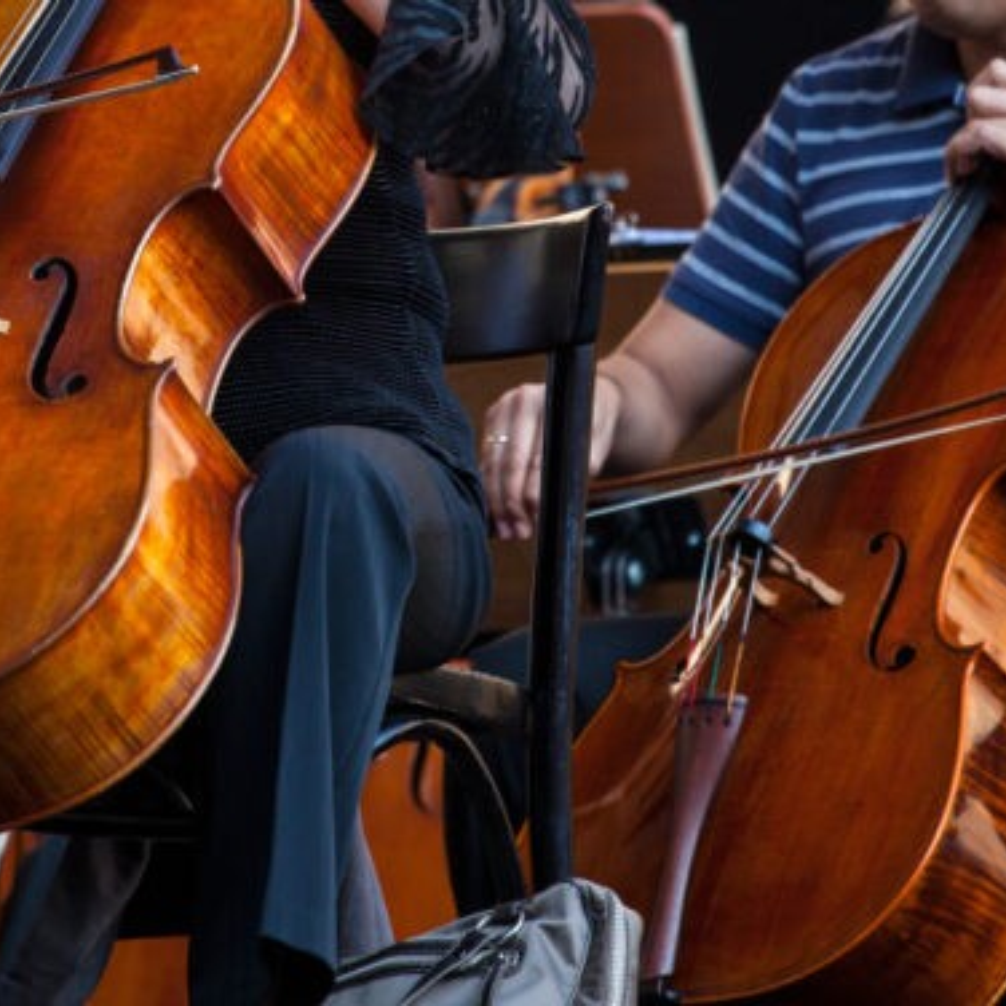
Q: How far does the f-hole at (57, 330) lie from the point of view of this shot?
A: approx. 2.67 metres
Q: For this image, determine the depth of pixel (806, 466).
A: approx. 3.14 metres
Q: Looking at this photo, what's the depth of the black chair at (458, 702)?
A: approx. 2.97 metres
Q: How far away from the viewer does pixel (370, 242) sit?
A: approx. 2.91 metres
